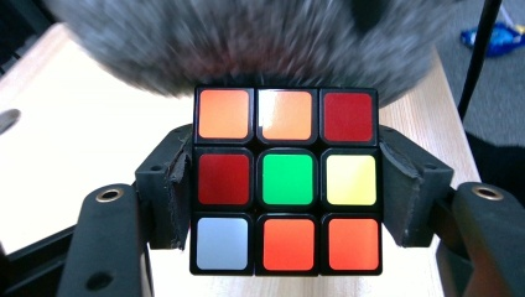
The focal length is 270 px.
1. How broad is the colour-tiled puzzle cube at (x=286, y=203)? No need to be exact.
Close to 6 cm.
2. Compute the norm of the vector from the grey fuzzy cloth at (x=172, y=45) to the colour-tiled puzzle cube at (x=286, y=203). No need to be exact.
About 7 cm apart.
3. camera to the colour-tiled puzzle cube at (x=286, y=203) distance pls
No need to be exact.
That's 9 cm.
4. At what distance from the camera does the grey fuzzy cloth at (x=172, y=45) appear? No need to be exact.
Approximately 9 cm.
